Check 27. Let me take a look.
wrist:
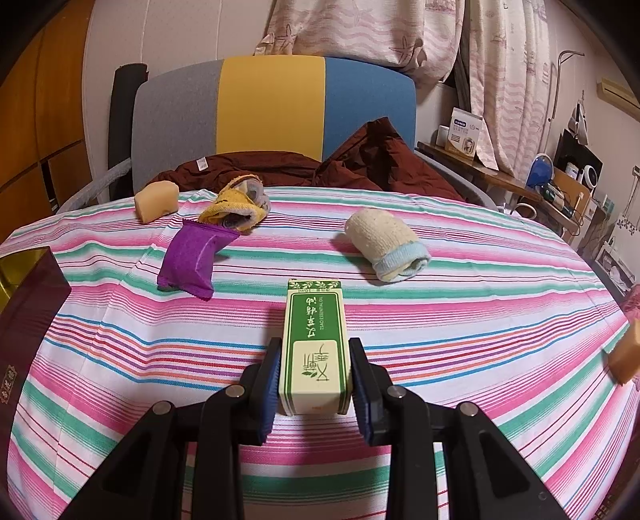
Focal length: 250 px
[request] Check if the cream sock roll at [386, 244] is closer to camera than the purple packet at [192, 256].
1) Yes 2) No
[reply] 2)
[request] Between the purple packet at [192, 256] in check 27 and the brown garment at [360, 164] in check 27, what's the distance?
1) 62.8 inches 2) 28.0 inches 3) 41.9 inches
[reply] 2)
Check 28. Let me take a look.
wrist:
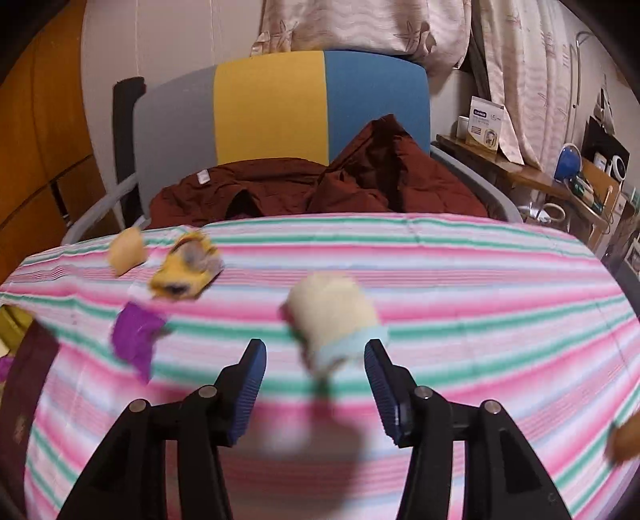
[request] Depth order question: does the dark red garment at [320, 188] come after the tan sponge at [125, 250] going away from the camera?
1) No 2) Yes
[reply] 2)
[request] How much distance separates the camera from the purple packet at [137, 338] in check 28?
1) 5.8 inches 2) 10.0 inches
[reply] 1)
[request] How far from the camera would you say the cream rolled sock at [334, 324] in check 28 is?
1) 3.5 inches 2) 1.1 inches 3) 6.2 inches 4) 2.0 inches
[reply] 3)
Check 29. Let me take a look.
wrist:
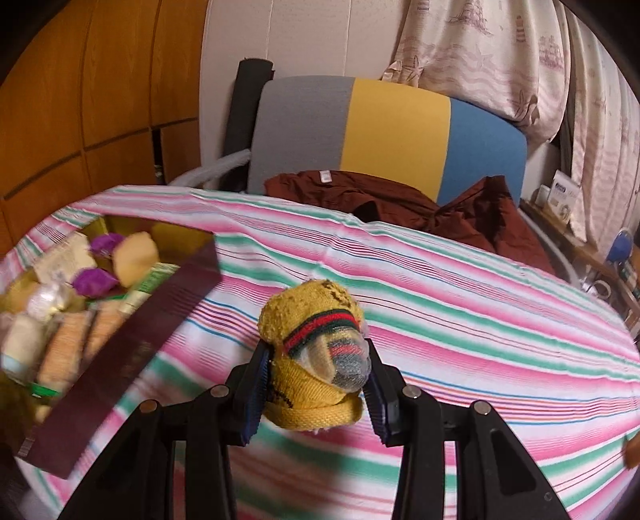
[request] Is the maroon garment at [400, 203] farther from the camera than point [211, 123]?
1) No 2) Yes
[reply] 1)
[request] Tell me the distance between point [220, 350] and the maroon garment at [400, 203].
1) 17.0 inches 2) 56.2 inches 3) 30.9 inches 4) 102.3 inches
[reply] 3)
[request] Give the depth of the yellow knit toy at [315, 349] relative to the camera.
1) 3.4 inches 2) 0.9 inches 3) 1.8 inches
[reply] 1)
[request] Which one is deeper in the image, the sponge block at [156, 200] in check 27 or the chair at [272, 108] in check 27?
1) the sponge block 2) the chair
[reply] 2)
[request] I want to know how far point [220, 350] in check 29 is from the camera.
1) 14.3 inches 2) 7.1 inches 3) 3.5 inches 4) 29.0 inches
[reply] 2)
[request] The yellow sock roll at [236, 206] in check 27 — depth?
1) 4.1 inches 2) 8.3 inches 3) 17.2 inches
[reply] 2)
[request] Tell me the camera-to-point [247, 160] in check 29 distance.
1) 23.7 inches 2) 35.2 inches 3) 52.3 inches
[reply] 2)
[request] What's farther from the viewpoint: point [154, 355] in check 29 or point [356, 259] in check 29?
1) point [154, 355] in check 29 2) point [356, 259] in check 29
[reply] 2)
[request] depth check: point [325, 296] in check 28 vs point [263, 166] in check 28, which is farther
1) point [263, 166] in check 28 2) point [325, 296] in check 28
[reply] 1)
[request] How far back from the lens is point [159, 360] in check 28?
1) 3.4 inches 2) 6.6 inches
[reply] 2)
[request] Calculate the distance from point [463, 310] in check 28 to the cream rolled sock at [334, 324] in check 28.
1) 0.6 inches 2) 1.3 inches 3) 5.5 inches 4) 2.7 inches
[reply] 3)
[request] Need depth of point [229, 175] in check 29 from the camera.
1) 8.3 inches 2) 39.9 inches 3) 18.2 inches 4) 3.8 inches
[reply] 2)
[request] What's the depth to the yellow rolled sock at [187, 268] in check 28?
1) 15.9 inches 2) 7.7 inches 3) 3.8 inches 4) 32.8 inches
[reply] 2)
